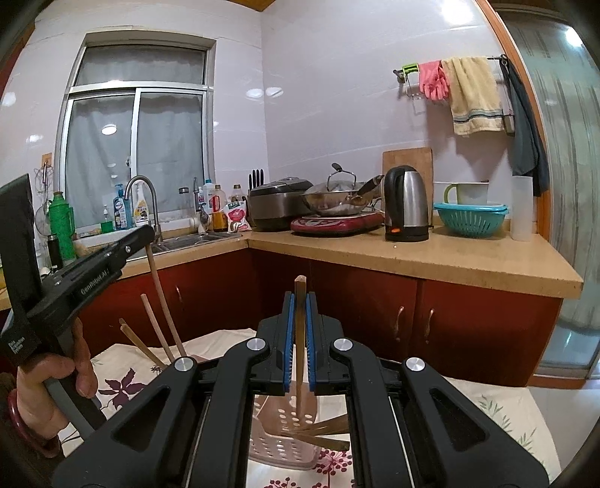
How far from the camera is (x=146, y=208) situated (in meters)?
1.153

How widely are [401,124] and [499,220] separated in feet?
2.131

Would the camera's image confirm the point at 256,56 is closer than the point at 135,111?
No

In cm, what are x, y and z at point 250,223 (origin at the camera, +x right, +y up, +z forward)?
(-27.4, 10.2, 123.8)

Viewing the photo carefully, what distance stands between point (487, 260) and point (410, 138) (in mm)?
740

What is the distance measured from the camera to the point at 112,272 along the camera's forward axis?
4.44 inches

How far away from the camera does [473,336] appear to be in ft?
1.279

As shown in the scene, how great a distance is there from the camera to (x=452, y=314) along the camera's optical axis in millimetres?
428

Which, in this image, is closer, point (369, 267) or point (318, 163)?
point (369, 267)

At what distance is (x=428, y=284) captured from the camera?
1.512 feet

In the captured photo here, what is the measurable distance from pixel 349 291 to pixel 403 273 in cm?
18.1

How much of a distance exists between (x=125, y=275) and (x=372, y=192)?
98.3 centimetres

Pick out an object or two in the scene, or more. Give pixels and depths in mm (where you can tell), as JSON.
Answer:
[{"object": "pink perforated holder", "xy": [277, 446]}, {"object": "kitchen counter", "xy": [431, 255], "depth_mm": 492}, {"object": "floral tablecloth", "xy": [124, 379], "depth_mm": 341}]

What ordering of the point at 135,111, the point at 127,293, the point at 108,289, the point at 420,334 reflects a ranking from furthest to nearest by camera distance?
the point at 135,111 → the point at 127,293 → the point at 108,289 → the point at 420,334

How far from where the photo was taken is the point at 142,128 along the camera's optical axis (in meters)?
1.156

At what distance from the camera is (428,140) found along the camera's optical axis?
2.805 ft

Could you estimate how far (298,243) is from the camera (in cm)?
79.0

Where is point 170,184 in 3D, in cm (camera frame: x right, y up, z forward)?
(-88.0, 38.9, 134.9)
